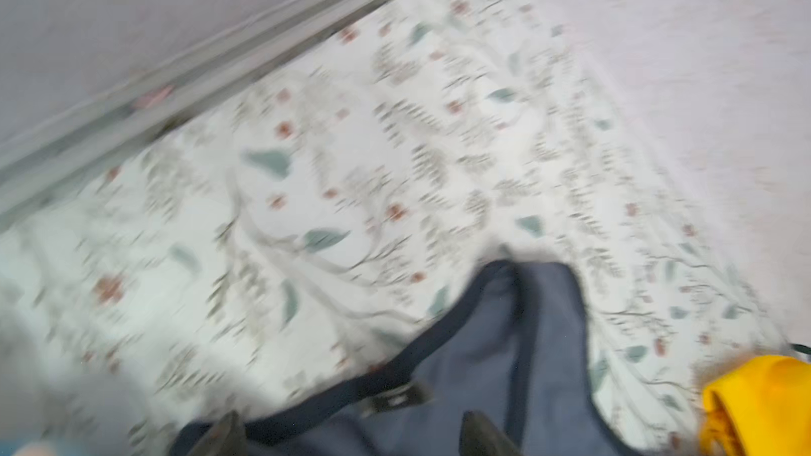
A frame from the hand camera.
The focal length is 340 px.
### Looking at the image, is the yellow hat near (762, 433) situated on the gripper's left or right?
right

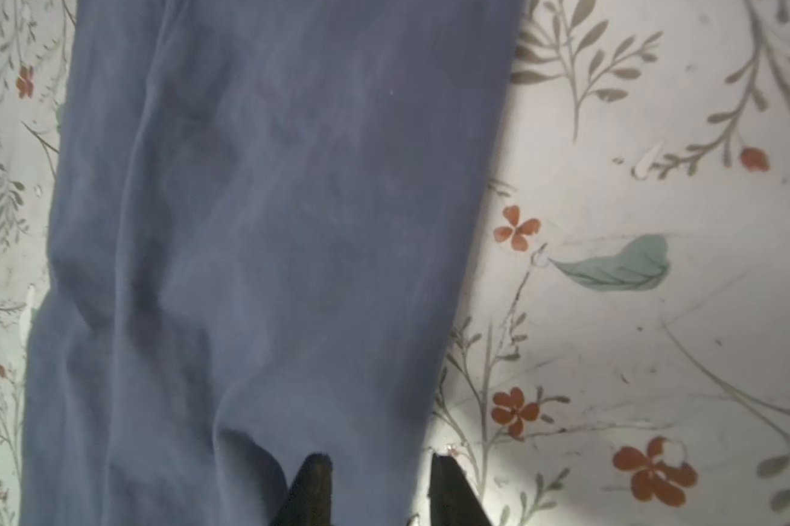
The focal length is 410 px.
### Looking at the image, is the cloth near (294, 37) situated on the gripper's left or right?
left

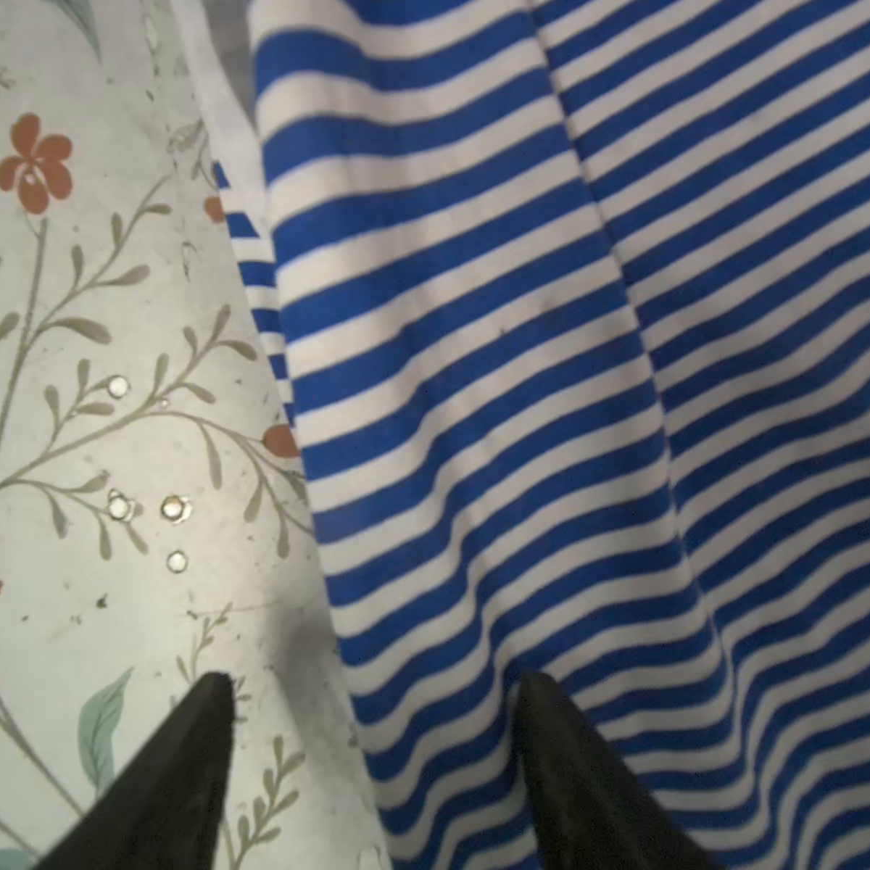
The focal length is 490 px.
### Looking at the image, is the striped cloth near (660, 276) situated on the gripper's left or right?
right

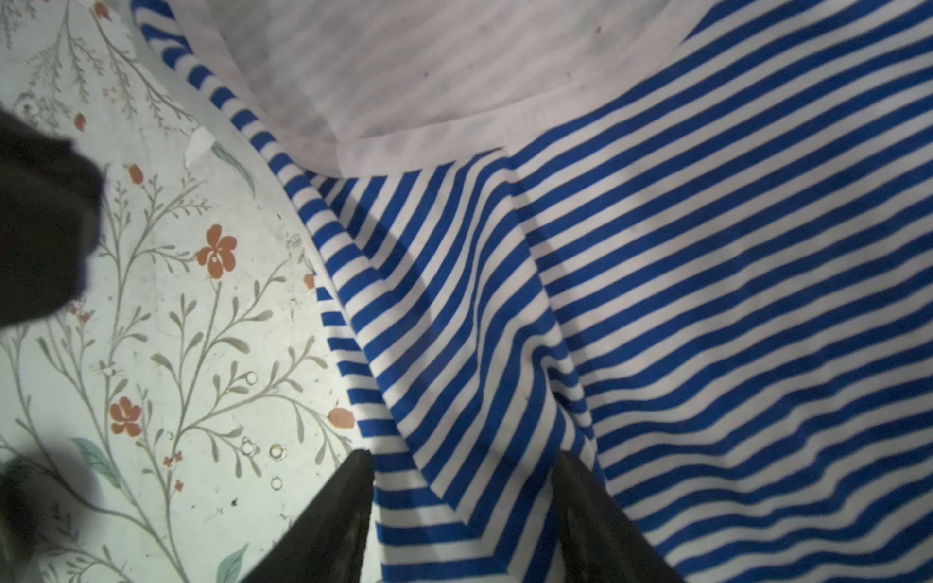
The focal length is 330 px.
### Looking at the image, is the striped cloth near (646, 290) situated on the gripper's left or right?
right

